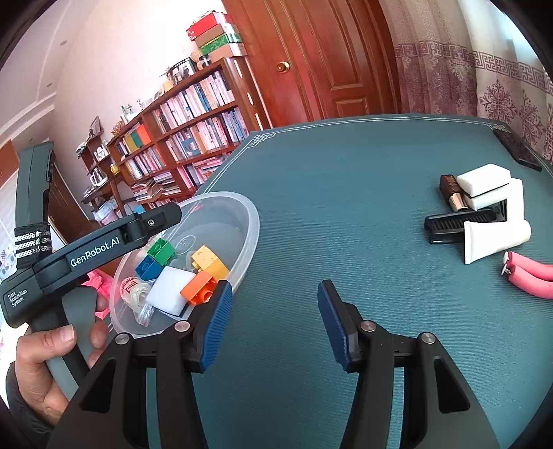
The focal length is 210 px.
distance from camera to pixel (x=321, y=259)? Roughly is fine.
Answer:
Depth: 20 centimetres.
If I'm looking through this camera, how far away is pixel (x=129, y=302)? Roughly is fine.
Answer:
Depth: 19 centimetres.
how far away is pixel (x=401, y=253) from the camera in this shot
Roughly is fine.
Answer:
17 centimetres or so.
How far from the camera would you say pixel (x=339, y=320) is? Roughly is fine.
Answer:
Its depth is about 8 centimetres.
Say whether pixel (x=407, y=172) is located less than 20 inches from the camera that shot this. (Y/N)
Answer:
Y
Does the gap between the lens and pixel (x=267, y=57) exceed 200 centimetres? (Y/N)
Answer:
N
